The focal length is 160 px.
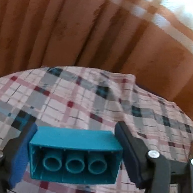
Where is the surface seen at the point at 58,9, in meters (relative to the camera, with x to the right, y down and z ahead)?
(-0.137, -0.334, 0.507)

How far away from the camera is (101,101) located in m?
0.24

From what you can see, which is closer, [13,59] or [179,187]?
[179,187]

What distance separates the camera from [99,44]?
1.788ft

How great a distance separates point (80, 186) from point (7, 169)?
0.09 m

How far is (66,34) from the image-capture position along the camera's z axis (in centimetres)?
52.1

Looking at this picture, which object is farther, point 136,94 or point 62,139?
point 136,94

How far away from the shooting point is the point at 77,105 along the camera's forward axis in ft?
0.68

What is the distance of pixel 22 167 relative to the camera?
3.02 inches

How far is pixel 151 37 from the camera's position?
0.43 m

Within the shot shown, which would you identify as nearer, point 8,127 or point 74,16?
point 8,127

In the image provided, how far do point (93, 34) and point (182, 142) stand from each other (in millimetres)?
440

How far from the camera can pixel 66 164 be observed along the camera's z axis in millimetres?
94

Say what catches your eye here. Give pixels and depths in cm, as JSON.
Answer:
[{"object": "teal brick", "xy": [75, 162], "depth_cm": 10.0}]

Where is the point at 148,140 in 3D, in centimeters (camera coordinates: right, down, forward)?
(8.4, 7.1, 23.1)

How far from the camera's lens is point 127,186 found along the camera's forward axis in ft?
0.52

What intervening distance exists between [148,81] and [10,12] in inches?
27.72

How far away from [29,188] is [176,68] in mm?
509
